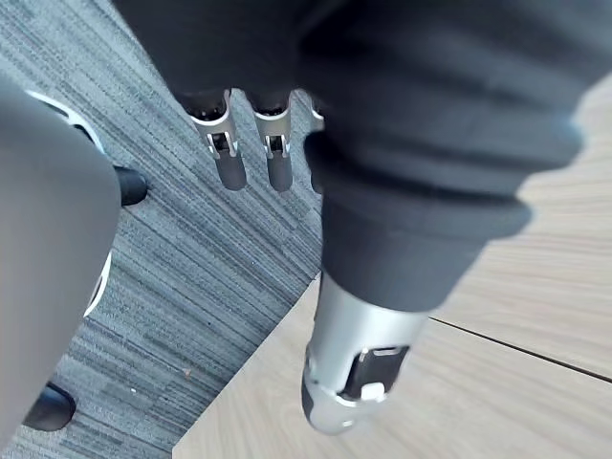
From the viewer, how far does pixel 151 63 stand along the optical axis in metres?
0.51

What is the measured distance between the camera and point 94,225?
0.11 metres

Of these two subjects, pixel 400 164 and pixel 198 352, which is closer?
pixel 400 164

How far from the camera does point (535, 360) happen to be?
10.60 inches

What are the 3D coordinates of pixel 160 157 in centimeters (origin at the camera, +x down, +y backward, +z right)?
(-14.5, -52.1, -27.8)

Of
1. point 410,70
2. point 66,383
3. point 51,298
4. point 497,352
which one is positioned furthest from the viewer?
point 66,383

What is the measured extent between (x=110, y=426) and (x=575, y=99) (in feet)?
2.31

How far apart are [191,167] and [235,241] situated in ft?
0.53

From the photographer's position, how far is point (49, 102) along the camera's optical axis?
0.45 metres

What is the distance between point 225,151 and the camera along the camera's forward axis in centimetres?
14.5

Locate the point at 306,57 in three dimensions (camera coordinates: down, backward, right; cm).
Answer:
(-2.9, -4.6, -0.1)

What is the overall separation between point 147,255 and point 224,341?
0.23 m

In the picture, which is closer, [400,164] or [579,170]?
[400,164]

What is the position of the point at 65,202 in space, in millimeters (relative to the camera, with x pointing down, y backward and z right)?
(-12, -95, -82)

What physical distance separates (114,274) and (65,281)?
477 mm

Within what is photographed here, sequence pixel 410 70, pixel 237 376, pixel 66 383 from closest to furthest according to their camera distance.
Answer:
pixel 410 70
pixel 66 383
pixel 237 376

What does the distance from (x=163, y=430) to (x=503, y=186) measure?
700 millimetres

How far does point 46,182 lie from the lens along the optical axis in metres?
0.09

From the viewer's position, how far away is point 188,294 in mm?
554

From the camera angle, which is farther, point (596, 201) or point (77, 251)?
point (596, 201)

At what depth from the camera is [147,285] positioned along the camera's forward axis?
1.710ft

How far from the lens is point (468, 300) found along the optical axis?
1.171 feet

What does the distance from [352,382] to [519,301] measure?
1.078 feet
